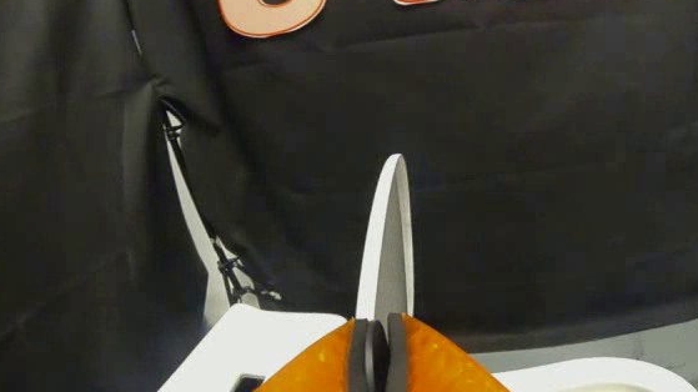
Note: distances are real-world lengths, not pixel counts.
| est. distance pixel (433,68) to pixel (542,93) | 28 cm |
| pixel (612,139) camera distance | 90 cm |
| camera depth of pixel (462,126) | 99 cm |
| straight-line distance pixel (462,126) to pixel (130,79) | 90 cm |
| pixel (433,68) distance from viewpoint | 94 cm |
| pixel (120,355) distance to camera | 86 cm |
